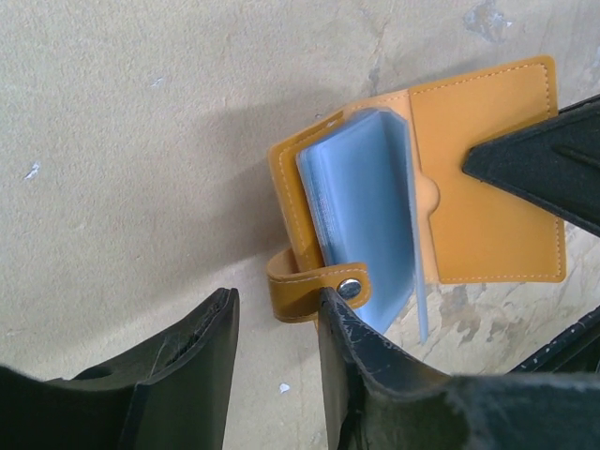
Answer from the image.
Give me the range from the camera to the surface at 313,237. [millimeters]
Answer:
I'd estimate 152 mm.
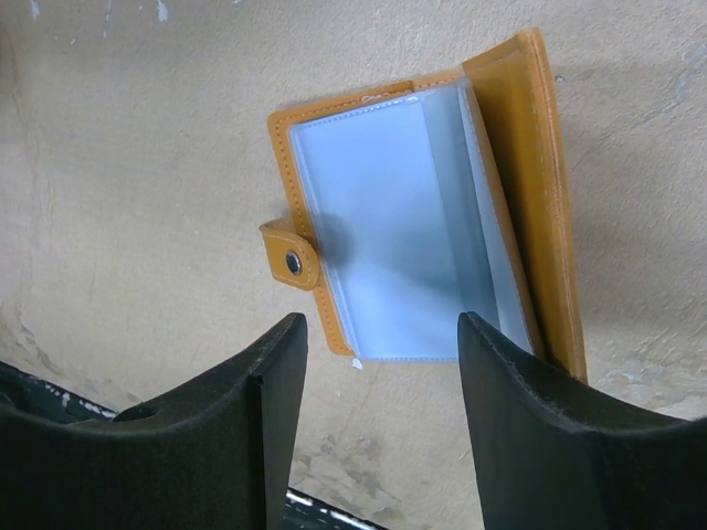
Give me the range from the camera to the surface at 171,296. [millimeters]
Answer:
I'd estimate 250 mm.
